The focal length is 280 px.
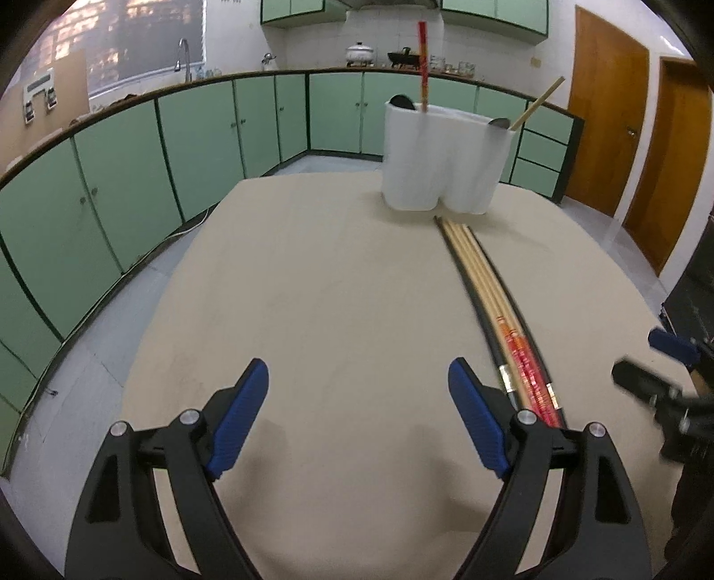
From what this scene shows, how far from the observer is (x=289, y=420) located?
13.9 cm

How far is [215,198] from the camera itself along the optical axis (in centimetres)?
132.4

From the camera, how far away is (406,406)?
0.482 ft

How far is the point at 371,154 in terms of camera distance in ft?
6.571

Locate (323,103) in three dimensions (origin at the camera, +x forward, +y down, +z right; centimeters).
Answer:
(180.3, -151.8, -28.3)

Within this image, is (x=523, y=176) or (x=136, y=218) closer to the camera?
(x=136, y=218)

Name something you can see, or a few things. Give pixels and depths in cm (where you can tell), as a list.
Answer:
- beige table (313,312): 19.7 cm
- wooden chopstick (538,104): 19.8 cm
- white lobed utensil holder (442,156): 26.2 cm
- red chopstick (423,67)

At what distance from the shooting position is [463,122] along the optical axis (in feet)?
0.745

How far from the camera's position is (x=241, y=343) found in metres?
0.175

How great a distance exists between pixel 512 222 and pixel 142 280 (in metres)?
1.332

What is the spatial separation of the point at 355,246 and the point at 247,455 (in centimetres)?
19.9

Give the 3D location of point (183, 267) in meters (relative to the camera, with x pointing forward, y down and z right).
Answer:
(0.233, -0.025, -0.175)

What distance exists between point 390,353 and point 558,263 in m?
0.237

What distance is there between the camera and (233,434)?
0.076m

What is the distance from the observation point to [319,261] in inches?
9.46

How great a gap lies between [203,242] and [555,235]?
447 millimetres

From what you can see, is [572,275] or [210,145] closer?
[572,275]

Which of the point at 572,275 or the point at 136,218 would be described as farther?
the point at 136,218
